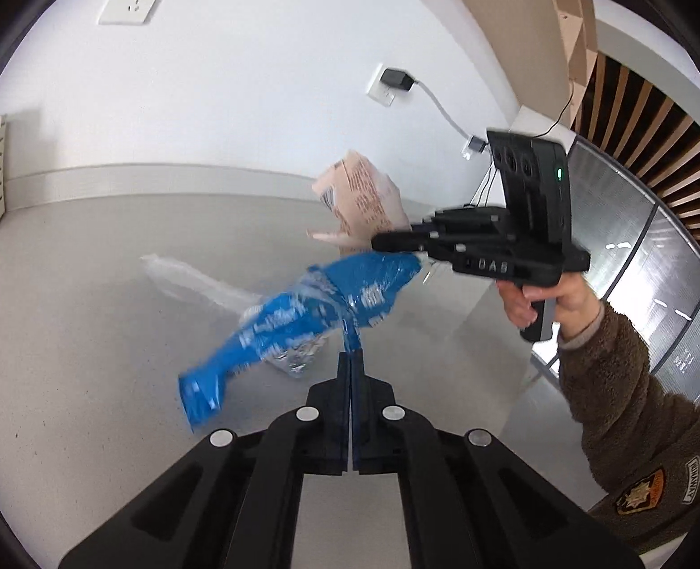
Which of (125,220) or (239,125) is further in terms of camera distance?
(239,125)

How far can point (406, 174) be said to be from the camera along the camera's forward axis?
89.1cm

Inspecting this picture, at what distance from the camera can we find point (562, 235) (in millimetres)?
154

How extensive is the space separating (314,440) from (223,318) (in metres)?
0.18

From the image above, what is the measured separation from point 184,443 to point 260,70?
57.2 cm

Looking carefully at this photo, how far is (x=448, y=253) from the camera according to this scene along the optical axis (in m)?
0.18

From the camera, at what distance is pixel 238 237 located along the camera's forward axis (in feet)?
1.12

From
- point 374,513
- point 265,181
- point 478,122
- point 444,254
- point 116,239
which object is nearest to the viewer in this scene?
point 374,513

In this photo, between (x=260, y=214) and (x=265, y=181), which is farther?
(x=265, y=181)

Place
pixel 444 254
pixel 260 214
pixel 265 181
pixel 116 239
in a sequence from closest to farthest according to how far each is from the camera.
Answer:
pixel 444 254
pixel 116 239
pixel 260 214
pixel 265 181

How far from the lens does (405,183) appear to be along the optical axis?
36.25 inches

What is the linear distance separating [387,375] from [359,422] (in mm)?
168

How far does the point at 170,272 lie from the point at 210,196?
0.23 meters

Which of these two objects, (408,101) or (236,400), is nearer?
(236,400)

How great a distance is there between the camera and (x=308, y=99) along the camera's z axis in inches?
19.45

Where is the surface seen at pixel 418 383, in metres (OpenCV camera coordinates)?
(0.064, 0.093, 0.241)

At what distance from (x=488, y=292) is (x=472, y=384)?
1.142ft

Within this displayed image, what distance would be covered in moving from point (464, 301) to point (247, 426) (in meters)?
0.41

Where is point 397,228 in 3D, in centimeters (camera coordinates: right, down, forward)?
(3.3, -3.9, 18.7)

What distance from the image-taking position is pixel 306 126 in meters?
0.54

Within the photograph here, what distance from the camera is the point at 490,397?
260 millimetres

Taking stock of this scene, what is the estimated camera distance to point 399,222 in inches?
7.38

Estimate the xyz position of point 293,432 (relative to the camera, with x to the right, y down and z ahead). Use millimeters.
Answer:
(-16, 41, 67)
